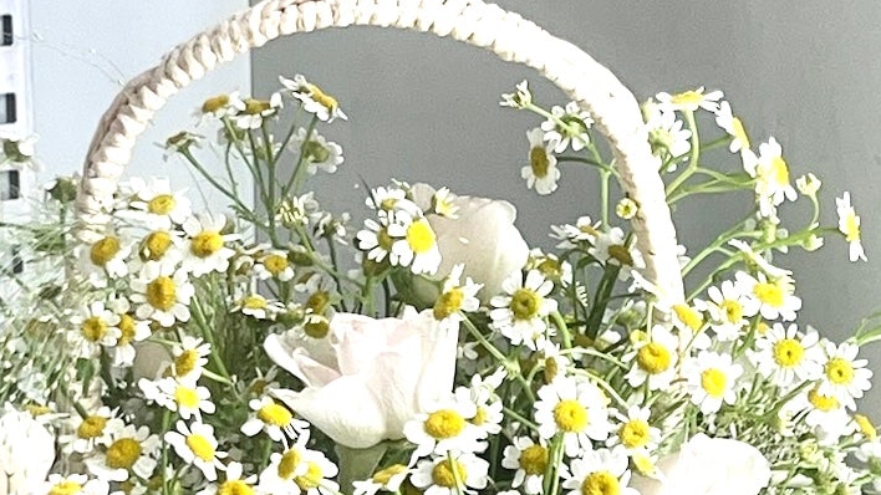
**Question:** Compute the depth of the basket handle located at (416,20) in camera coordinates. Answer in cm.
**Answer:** Roughly 93.6cm.

